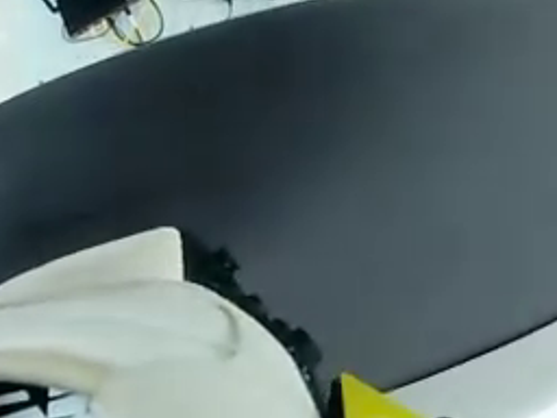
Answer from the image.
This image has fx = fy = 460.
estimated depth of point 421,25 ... 0.422 m
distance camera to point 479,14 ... 0.422 m
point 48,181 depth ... 0.423 m
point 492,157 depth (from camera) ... 0.433 m
